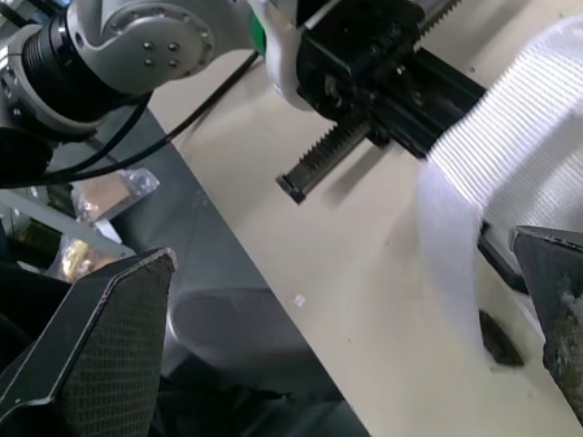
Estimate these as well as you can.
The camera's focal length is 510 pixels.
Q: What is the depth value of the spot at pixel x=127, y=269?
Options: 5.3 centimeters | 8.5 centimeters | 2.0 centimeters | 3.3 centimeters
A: 8.5 centimeters
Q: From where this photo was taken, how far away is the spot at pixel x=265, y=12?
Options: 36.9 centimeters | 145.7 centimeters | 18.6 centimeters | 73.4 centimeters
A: 18.6 centimeters
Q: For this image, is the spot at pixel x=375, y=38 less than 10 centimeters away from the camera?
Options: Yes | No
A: No
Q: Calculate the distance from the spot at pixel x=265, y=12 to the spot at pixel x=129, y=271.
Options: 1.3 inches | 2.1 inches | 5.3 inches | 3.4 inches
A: 5.3 inches
